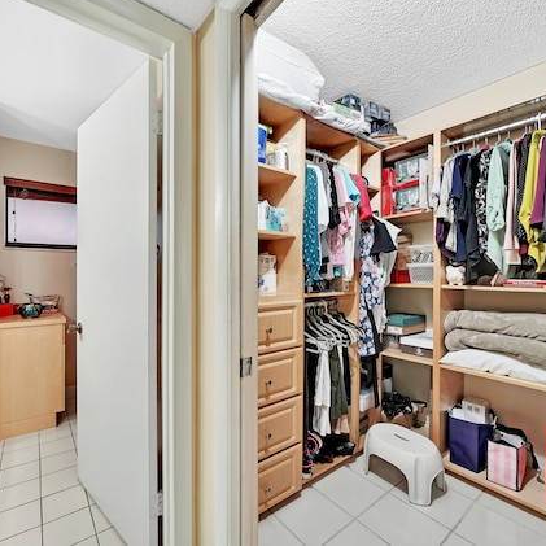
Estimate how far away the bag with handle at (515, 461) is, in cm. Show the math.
Edge pixels: (512, 427), (512, 490)
Actual size ≈ 35.5 cm
Size in the image = 490 − 427 = 63 px
Focal length ≈ 310 px
Depth = focal length × actual size / size in the image = 310 × 35.5 / 63 = 174.7 cm
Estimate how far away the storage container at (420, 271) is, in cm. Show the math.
Edge pixels: (408, 273), (433, 273)
Actual size ≈ 17.6 cm
Size in the image = 433 − 408 = 25 px
Depth = focal length × actual size / size in the image = 310 × 17.6 / 25 = 218.2 cm
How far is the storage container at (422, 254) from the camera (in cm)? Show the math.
Edge pixels: (409, 254), (433, 254)
Actual size ≈ 17.4 cm
Size in the image = 433 − 409 = 24 px
Depth = focal length × actual size / size in the image = 310 × 17.4 / 24 = 224.8 cm
